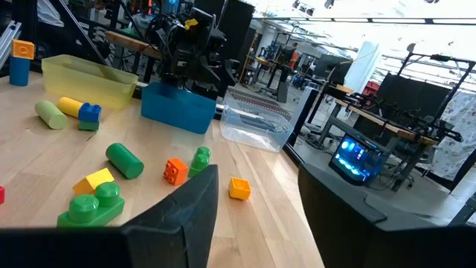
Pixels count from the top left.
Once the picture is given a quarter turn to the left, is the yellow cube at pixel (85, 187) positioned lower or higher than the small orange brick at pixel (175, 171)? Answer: lower
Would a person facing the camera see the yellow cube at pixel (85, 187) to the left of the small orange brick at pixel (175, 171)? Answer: no
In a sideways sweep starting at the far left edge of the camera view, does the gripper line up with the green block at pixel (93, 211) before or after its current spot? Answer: before
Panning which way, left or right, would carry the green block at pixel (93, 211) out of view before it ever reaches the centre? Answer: right
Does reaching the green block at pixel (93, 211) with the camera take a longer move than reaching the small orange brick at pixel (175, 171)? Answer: no
